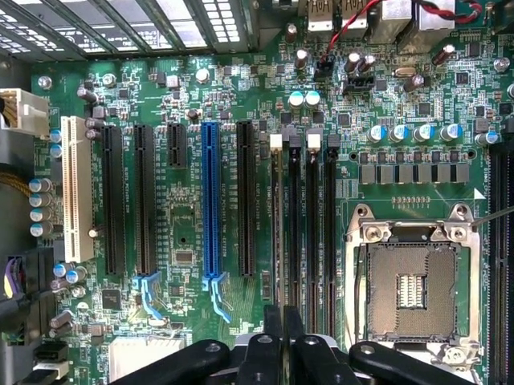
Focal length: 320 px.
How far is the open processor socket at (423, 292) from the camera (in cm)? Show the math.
Actual span ≈ 7.7 cm
Edge pixels: (345, 292), (479, 292)
Span in pixels = 479 − 345 = 134 px
Distance = focal length × actual span ÷ span in pixels = 320 × 7.7 ÷ 134 = 18.4 cm
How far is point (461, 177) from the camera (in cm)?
17.5
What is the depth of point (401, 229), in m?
0.184
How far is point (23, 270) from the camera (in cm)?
17.6
